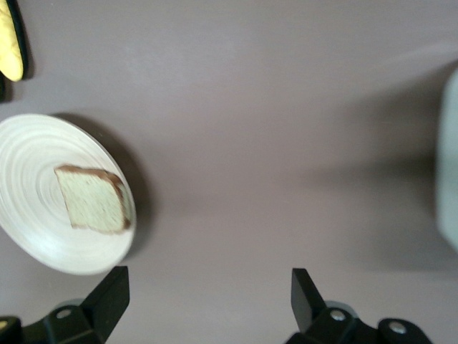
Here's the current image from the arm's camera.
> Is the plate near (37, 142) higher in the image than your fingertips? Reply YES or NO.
YES
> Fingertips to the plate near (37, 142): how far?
441mm
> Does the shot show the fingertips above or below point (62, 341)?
above
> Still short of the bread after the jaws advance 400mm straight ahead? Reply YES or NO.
NO
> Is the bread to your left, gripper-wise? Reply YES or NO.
YES
